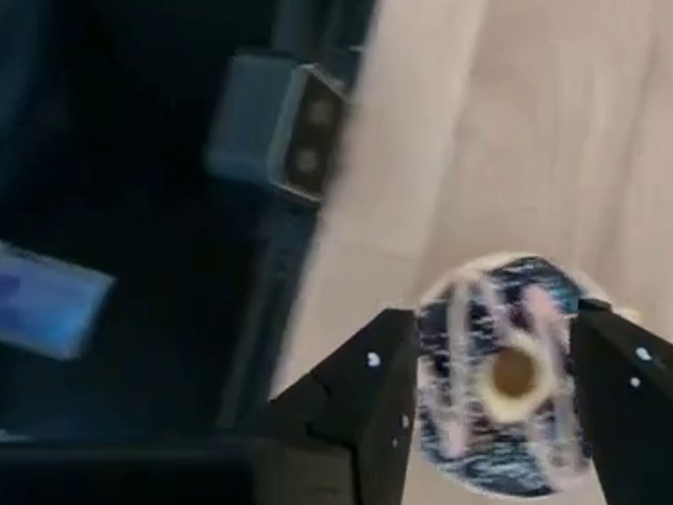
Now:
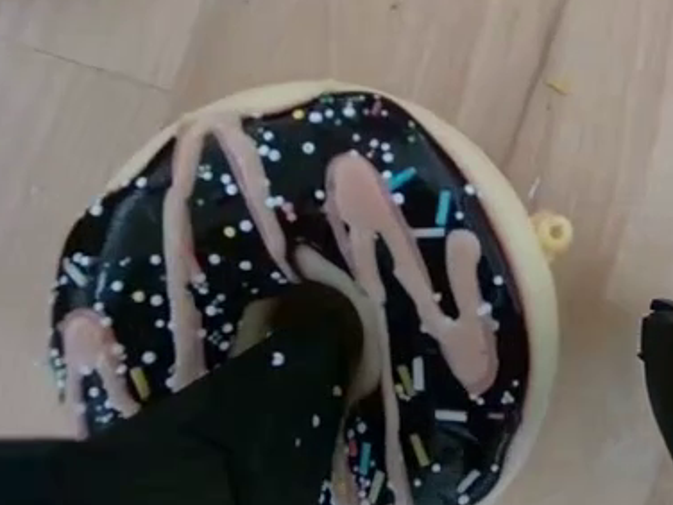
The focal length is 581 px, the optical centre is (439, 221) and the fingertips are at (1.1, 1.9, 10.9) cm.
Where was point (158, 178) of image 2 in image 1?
[445, 299]
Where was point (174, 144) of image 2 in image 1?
[454, 284]
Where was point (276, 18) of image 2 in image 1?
[473, 219]
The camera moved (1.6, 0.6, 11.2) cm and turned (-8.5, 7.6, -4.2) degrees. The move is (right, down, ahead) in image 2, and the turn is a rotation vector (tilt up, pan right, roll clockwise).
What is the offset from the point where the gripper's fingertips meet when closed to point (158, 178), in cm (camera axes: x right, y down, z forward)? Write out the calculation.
Match in image 1: (445, 299)
Lens distortion: small
Corrected for the turn = (445, 299) rotated by (8.5, -7.6, 4.2) degrees = (365, 210)
Disparity in x = 365 − 158 = 207 px
Pixels from centre = 365 − 439 = -74 px
Depth = (focal length × move right − pixels from centre × move ahead) ÷ disparity = (581 × 1.6 − (-74) × 11.2) ÷ 207 = (929.6 − (-828.8)) ÷ 207 = 1758.4 ÷ 207 = 8.5 cm
Right of the camera = (x − centre x) × depth ÷ focal length = (158 − 439) × 8.5 ÷ 581 = -4.1 cm
Down from the camera = (y − centre y) × depth ÷ focal length = (178 − 221) × 8.5 ÷ 581 = -0.6 cm
Offset = (right, down, depth) − fingertips = (-4.1, -0.6, 8.5) − (1.1, 1.9, 10.9) = (-5.2, -2.5, -2.4) cm
Between the fingers? no
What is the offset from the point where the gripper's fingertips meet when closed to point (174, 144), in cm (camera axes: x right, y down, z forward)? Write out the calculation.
Match in image 1: (454, 284)
Lens distortion: small
Corrected for the turn = (454, 284) rotated by (8.5, -7.6, 4.2) degrees = (375, 196)
Disparity in x = 375 − 174 = 201 px
Pixels from centre = 375 − 439 = -64 px
Depth = (focal length × move right − pixels from centre × move ahead) ÷ disparity = (581 × 1.6 − (-64) × 11.2) ÷ 201 = (929.6 − (-716.8)) ÷ 201 = 1646.4 ÷ 201 = 8.2 cm
Right of the camera = (x − centre x) × depth ÷ focal length = (174 − 439) × 8.2 ÷ 581 = -3.7 cm
Down from the camera = (y − centre y) × depth ÷ focal length = (144 − 221) × 8.2 ÷ 581 = -1.1 cm
Offset = (right, down, depth) − fingertips = (-3.7, -1.1, 8.2) − (1.1, 1.9, 10.9) = (-4.8, -3.0, -2.7) cm
Between the fingers? no
